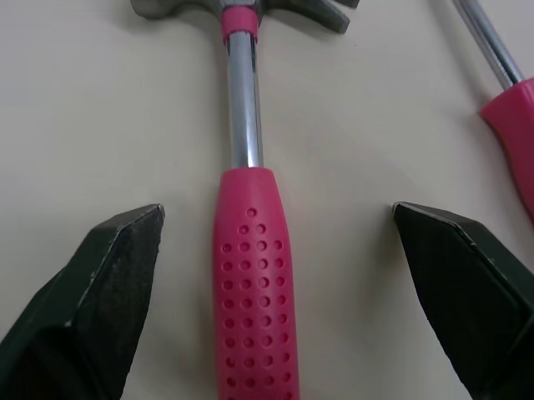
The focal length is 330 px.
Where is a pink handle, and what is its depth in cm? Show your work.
Pixel: (253, 271)
Edges: (213, 287), (292, 282)
Span in pixels = √((292 − 213)² + (287 − 282)²) = 79 px
Physical span ≈ 2.0 cm
Depth = focal length × physical span ÷ span in pixels = 330 × 2.0 ÷ 79 = 8.4 cm
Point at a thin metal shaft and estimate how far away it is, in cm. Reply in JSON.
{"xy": [506, 71], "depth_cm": 10.8}
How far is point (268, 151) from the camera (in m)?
0.106
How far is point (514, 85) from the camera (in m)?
0.099
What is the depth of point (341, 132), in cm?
10.7
